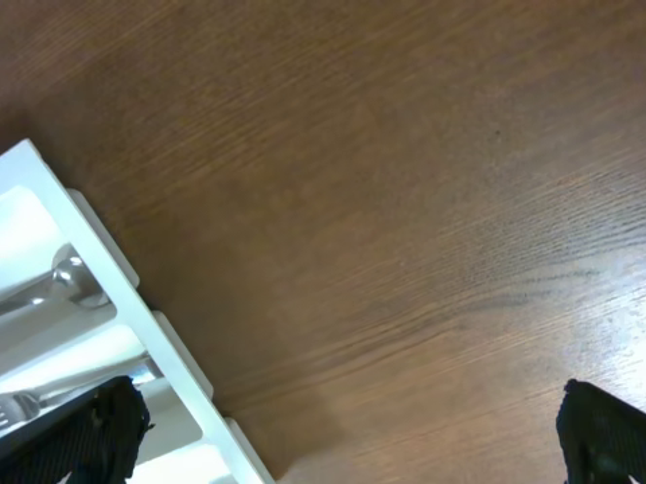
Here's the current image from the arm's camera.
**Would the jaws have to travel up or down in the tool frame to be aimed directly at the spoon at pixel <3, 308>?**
Down

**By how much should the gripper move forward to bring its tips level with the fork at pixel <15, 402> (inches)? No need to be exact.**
7 inches

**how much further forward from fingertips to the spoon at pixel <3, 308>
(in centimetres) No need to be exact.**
21 centimetres

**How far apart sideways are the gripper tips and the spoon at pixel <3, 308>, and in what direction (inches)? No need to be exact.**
Left by 11 inches

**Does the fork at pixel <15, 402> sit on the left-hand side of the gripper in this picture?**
Yes

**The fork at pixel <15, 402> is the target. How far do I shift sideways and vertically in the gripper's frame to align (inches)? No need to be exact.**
Left by 11 inches, down by 7 inches

